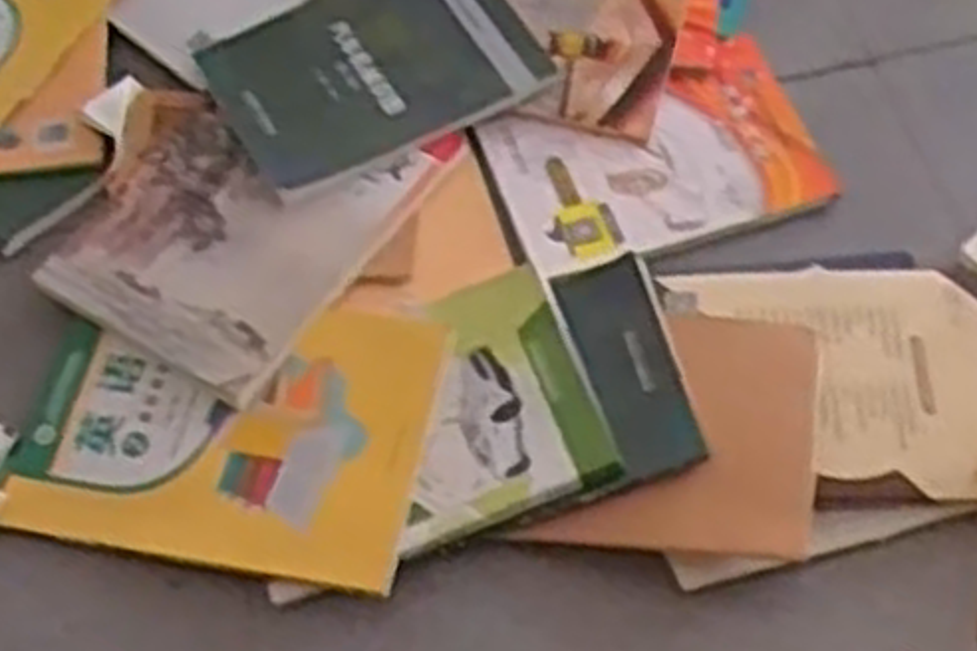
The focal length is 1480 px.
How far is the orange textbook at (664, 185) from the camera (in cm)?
116.8
